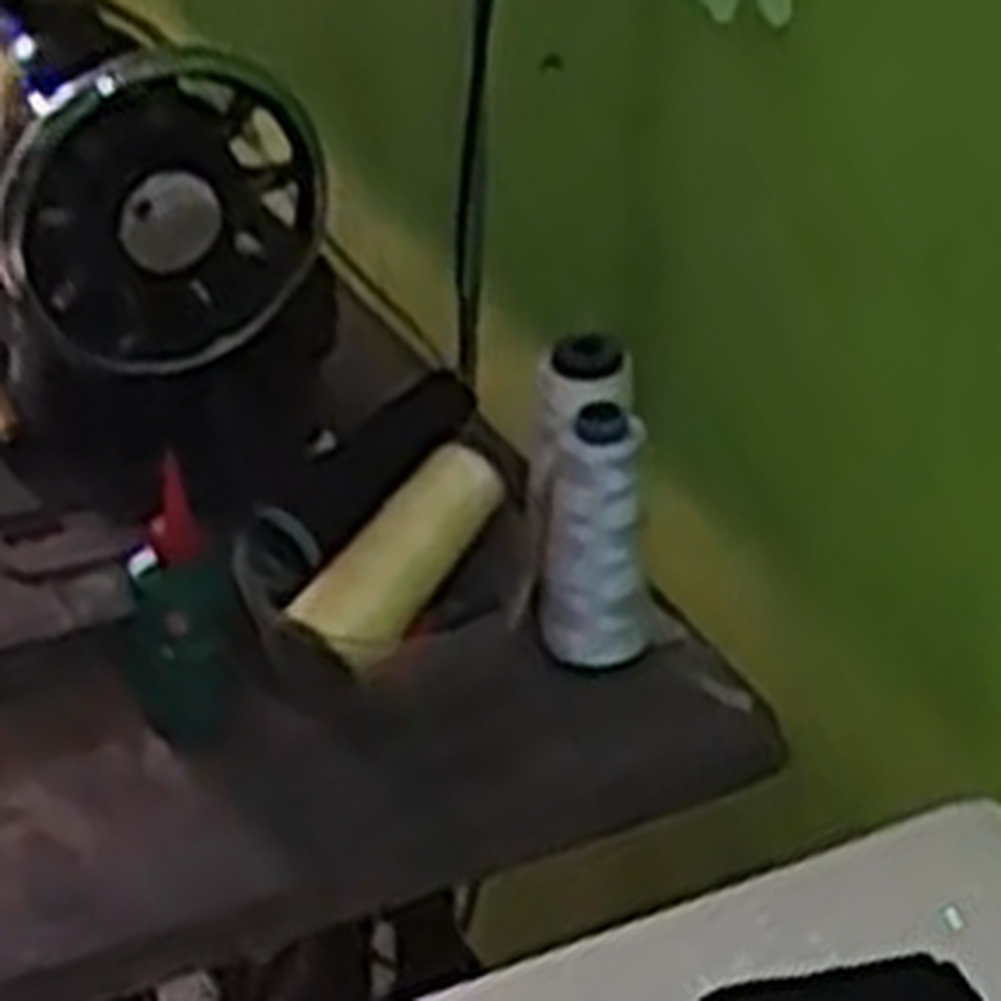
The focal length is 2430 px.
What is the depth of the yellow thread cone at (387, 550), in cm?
98.8
